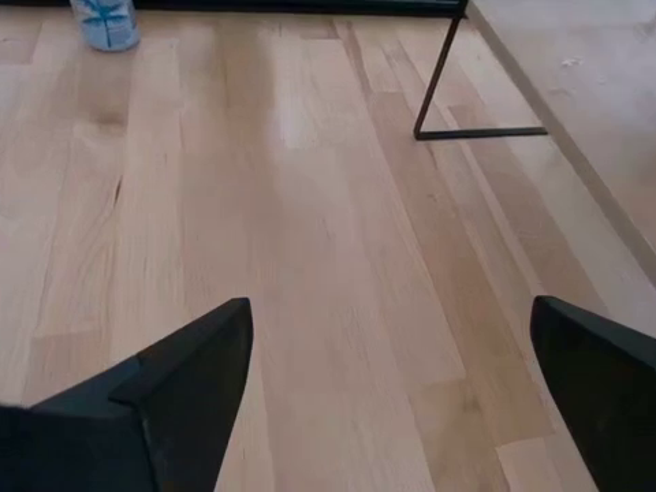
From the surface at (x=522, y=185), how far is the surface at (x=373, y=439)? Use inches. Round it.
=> About 11 inches.
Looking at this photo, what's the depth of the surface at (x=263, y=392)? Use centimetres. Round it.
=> About 29 centimetres.
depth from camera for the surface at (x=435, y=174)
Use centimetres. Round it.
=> About 42 centimetres.
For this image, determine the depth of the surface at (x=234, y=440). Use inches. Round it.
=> About 11 inches.
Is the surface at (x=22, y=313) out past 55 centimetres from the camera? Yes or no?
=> No.
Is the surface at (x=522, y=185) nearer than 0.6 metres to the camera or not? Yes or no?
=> Yes.
